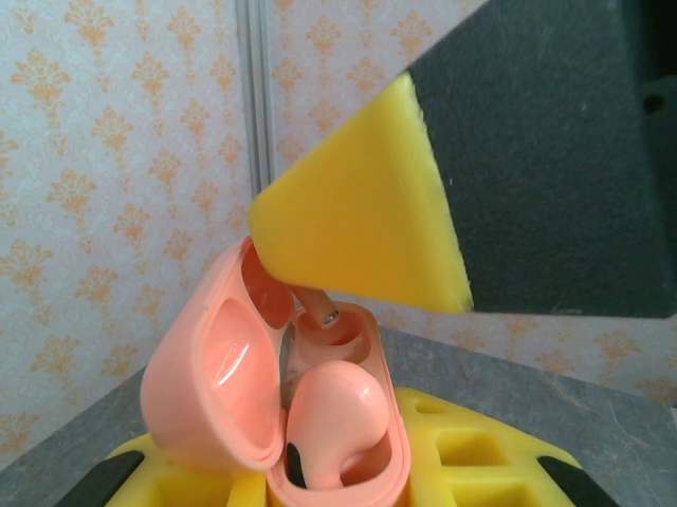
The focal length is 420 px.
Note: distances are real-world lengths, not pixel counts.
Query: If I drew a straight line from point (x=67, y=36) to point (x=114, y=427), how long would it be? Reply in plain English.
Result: The estimated distance from point (x=114, y=427) to point (x=67, y=36) is 46.5 cm.
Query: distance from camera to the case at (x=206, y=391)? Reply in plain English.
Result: The case at (x=206, y=391) sits 4.8 cm from the camera.
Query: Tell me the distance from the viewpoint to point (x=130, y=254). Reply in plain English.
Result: From where the picture was taken, point (x=130, y=254) is about 57.6 cm away.
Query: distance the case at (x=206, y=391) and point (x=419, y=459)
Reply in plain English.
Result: Measured point to point, the case at (x=206, y=391) and point (x=419, y=459) are 3.3 cm apart.
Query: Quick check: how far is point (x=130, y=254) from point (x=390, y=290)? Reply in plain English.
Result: The distance of point (x=130, y=254) from point (x=390, y=290) is about 58.8 cm.
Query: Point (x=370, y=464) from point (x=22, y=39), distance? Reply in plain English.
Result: Going straight from point (x=370, y=464) to point (x=22, y=39) covers 53.4 cm.
